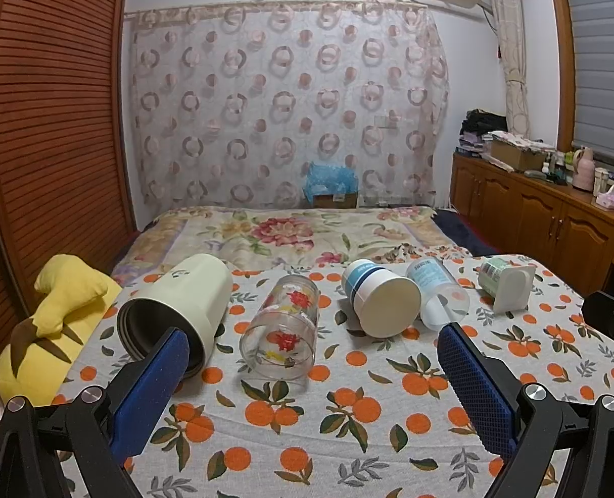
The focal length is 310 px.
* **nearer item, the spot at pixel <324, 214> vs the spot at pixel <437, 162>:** The spot at pixel <324, 214>
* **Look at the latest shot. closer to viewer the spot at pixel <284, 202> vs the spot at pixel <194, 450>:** The spot at pixel <194, 450>
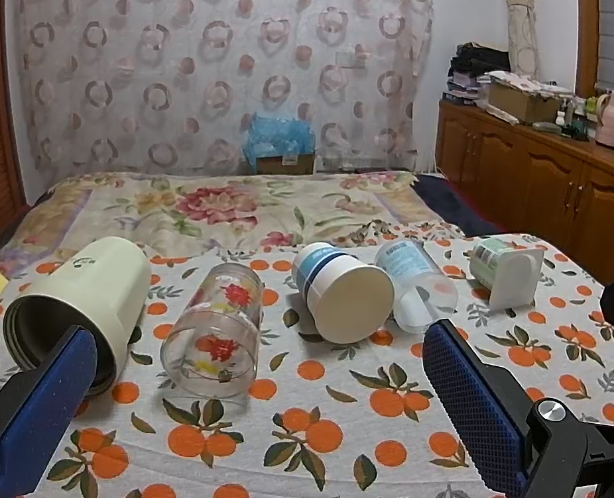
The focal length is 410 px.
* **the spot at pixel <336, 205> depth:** 1.32 meters
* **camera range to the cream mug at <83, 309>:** 0.22 meters
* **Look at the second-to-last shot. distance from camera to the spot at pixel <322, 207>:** 1.98 meters
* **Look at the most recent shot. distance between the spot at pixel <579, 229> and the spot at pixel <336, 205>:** 0.98 meters
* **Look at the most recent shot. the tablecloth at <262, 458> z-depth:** 0.23 meters
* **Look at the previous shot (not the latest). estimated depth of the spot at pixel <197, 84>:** 1.83 meters
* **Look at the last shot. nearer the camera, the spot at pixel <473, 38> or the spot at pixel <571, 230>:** The spot at pixel <571, 230>
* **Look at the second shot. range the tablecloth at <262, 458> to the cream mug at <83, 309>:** 0.15 meters
